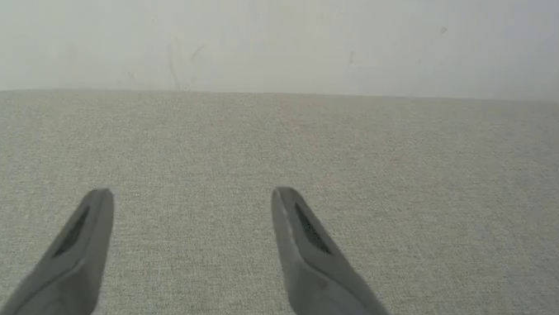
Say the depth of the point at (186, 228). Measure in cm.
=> roughly 25 centimeters
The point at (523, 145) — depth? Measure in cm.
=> roughly 36 centimeters
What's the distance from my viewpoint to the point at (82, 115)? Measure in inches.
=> roughly 14 inches
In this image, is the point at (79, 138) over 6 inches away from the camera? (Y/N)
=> Y
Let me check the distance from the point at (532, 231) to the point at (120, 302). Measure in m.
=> roughly 0.25 meters
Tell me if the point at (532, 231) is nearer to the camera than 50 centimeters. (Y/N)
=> Y
